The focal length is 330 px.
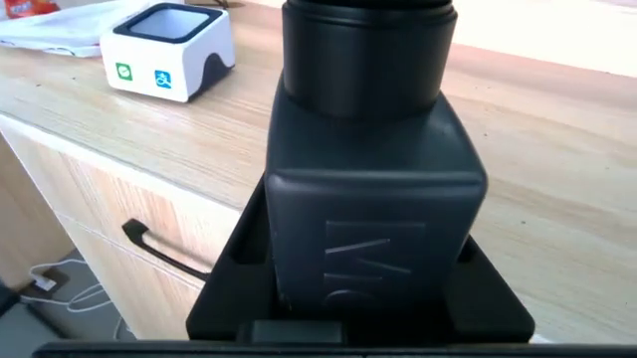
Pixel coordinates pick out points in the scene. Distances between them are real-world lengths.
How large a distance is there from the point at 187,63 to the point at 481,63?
1.321 ft

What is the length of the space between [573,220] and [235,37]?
0.487m

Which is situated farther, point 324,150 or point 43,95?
point 43,95

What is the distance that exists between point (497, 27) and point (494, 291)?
56.6 centimetres

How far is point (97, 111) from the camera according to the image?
1.085ft

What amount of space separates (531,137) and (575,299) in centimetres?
18.5

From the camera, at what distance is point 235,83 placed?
391 millimetres

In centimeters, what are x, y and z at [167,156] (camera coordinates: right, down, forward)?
(-12.7, -2.2, 28.1)

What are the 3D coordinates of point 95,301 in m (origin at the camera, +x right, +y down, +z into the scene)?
(-0.794, 0.429, 1.185)

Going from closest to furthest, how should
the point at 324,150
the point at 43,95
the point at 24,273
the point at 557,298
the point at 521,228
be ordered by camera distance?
1. the point at 324,150
2. the point at 557,298
3. the point at 521,228
4. the point at 43,95
5. the point at 24,273

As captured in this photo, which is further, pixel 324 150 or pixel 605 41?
pixel 605 41

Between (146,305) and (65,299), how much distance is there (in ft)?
3.064

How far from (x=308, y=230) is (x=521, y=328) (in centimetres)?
4.8

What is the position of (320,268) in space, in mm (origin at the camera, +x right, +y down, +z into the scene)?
(1, 17, 67)

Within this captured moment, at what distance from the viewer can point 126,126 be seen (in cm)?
31.2

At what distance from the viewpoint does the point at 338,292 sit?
0.234 feet

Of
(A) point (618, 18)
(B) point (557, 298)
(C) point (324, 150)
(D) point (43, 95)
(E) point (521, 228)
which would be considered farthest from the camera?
(A) point (618, 18)

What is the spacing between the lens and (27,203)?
3.587 feet

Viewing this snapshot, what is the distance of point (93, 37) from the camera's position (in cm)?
41.1

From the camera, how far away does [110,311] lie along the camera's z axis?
3.784 ft

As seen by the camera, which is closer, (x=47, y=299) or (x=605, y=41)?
(x=605, y=41)

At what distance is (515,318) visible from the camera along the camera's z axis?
2.69 inches

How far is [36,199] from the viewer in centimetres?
110.7
